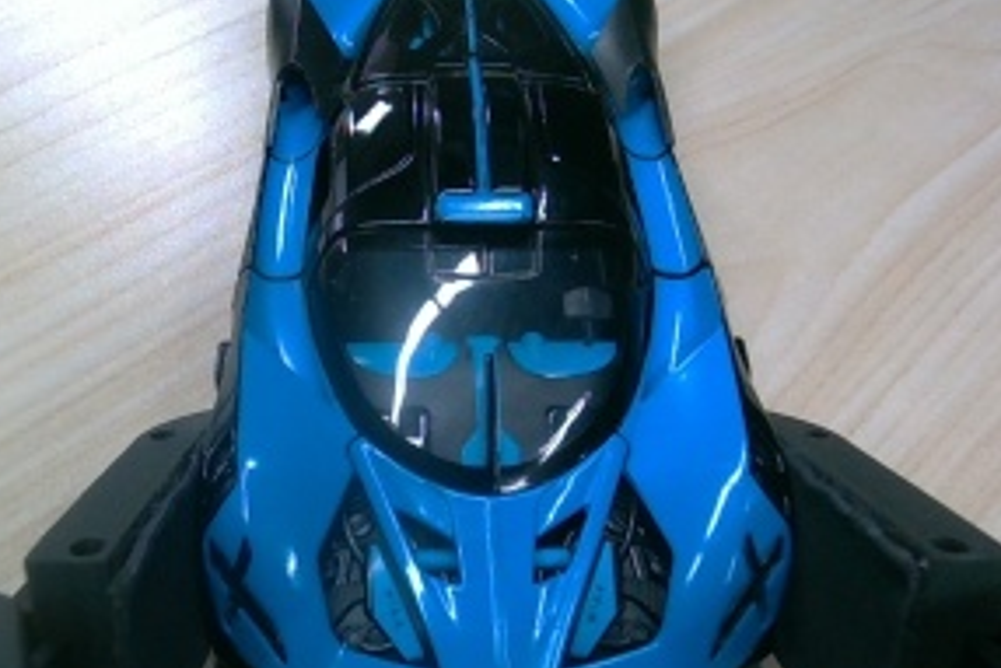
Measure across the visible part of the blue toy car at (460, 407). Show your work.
Physical span ≈ 5.8 cm
Endpoints: (218, 407), (757, 407)
Span in the image = 757 - 218 = 539 px
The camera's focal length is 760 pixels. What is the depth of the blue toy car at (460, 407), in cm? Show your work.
Distance = focal length * physical span / span in the image = 760 * 5.8 / 539 = 8.2 cm
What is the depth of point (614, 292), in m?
0.085
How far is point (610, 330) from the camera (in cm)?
8.4
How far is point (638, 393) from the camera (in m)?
0.082
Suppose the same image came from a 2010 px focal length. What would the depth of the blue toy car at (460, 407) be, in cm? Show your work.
Distance = focal length * physical span / span in the image = 2010 * 5.8 / 539 = 21.6 cm
